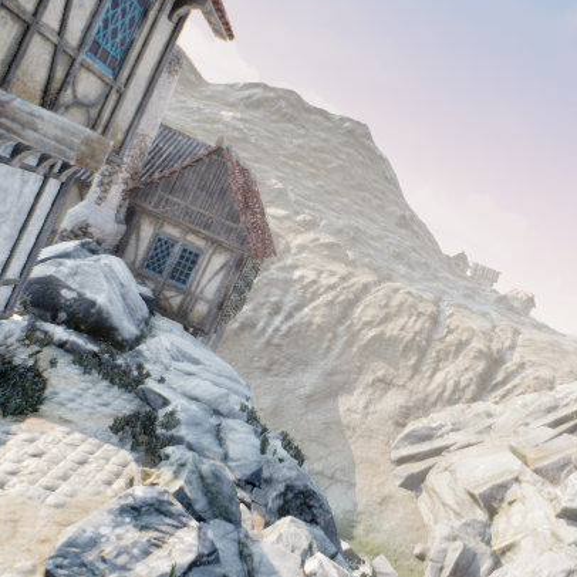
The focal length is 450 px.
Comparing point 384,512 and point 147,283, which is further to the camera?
point 384,512

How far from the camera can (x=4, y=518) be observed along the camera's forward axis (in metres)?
5.63

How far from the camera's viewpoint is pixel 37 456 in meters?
6.80

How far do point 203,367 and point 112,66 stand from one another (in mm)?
7186

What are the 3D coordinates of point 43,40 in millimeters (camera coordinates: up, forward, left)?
(2793, 5363, 2698)

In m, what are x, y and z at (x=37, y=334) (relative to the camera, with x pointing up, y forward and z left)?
(-0.94, 10.64, 5.22)

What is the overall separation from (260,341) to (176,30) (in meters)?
34.6

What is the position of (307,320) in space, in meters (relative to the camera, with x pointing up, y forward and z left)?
(-3.05, 45.03, -2.14)

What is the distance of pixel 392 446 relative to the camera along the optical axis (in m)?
34.1

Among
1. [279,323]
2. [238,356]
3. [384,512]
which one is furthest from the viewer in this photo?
[279,323]

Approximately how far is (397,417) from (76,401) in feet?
107

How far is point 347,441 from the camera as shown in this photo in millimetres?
33800

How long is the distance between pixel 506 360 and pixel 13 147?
173 feet

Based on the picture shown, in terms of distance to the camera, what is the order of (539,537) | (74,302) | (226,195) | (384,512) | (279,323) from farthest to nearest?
(279,323) > (384,512) > (539,537) > (226,195) > (74,302)

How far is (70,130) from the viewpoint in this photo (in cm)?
235

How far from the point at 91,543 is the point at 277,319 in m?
38.9

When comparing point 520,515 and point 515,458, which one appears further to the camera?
point 515,458

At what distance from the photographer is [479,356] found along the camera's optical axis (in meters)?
46.2

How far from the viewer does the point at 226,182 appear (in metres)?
15.3

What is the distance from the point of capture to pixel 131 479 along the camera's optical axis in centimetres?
687

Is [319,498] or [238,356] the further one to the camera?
[238,356]

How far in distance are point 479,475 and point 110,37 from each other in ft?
102

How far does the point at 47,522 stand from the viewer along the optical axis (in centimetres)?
577
